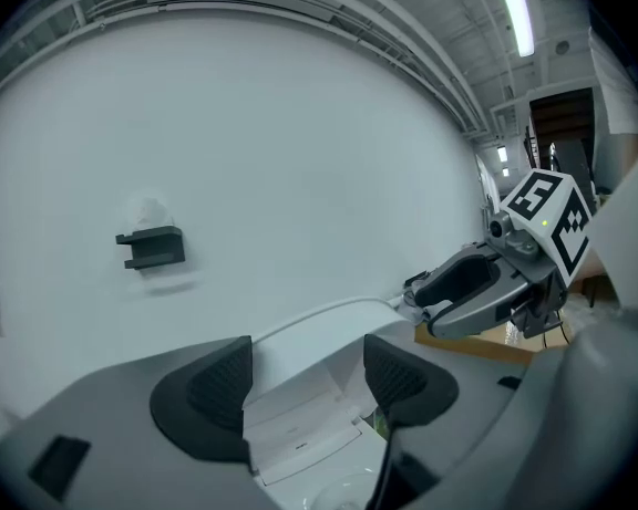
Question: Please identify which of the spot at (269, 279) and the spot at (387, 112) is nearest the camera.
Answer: The spot at (269, 279).

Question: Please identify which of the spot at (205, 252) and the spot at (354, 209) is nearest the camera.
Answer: The spot at (205, 252).

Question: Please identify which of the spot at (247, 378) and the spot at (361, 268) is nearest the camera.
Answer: The spot at (247, 378).

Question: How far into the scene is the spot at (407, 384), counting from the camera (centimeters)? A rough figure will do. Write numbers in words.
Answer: Five centimetres.

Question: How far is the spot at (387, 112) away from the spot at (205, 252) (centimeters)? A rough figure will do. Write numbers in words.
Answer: One hundred thirty centimetres.

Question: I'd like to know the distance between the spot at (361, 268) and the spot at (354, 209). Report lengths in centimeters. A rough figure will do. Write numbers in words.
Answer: Twenty-six centimetres.

